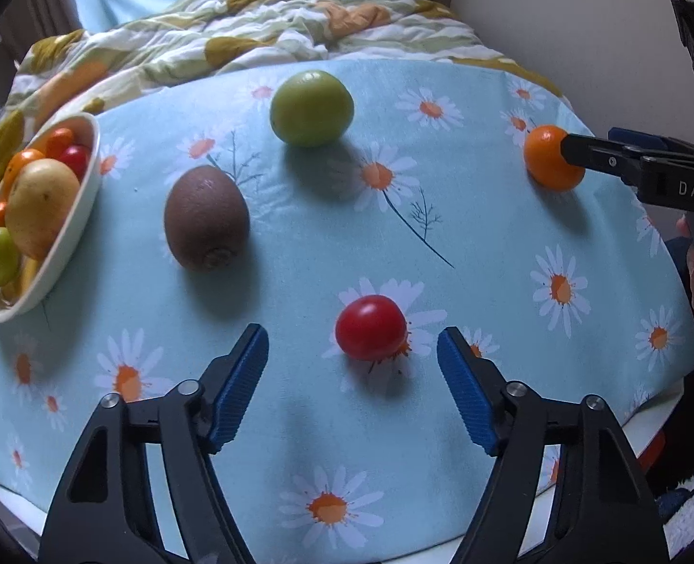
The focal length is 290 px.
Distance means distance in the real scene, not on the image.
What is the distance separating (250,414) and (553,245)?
231 millimetres

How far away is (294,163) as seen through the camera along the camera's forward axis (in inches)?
7.34

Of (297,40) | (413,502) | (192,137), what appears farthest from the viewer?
(297,40)

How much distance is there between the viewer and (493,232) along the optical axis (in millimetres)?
181

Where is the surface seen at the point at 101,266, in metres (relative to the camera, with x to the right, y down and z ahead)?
(-0.171, -0.005, 0.152)

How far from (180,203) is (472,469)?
0.215 metres

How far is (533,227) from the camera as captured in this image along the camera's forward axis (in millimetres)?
186

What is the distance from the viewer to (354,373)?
14.8cm

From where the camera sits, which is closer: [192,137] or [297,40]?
[192,137]

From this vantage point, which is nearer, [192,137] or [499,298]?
[499,298]

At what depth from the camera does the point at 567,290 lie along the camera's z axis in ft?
0.563

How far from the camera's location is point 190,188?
0.135 m

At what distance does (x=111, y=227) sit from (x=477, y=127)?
30.9 centimetres

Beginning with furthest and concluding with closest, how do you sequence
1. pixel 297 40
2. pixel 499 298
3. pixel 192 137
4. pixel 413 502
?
pixel 297 40 > pixel 192 137 > pixel 499 298 > pixel 413 502

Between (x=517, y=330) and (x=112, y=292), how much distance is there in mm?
260

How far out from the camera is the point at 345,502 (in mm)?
124

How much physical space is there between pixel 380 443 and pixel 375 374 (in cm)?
3.9

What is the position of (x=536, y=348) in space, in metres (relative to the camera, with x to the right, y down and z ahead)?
(0.120, 0.046, 0.157)

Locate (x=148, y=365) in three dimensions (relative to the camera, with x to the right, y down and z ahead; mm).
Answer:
(-114, 51, 138)

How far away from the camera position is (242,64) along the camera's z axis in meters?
0.370

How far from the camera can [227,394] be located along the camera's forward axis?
0.251 feet

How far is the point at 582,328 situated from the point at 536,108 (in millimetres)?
247

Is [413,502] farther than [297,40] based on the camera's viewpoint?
No
